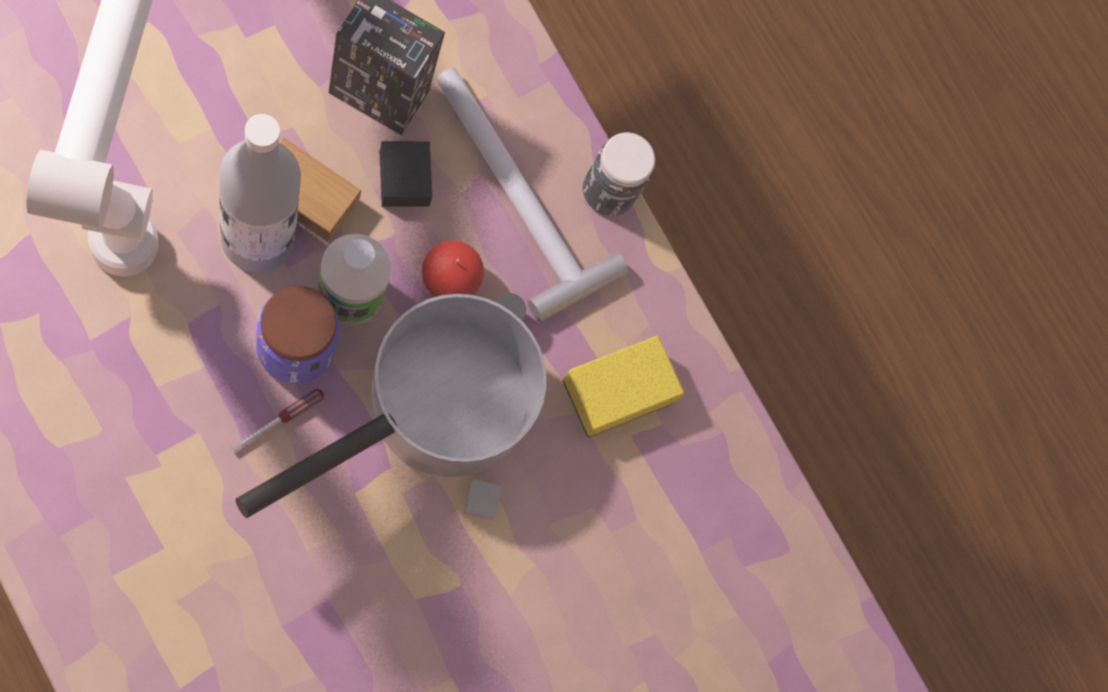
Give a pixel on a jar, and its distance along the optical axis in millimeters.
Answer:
(297, 334), 1709 millimeters

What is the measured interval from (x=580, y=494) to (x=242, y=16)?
2.057 feet

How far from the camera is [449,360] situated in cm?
182.5

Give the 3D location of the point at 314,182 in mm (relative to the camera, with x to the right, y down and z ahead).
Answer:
(-248, -169, 1817)

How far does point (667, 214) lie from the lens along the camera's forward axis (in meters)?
2.663

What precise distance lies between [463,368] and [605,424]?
15.9 cm

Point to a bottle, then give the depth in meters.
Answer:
(354,278), 1.712 meters

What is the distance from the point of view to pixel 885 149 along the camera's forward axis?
2757 millimetres

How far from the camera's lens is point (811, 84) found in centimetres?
276.3

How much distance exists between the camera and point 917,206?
2741mm

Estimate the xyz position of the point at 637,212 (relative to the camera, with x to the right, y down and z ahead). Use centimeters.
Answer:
(9.1, -14.5, 190.9)

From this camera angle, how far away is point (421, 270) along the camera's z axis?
1.816m

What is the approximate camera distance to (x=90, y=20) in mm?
1856

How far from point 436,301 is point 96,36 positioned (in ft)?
1.489

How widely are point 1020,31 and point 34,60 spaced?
5.468 feet

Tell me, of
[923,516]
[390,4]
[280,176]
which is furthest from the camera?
[923,516]

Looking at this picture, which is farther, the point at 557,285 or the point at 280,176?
the point at 557,285

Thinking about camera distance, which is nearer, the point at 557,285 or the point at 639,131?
the point at 557,285

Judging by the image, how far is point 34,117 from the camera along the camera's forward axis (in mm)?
1818
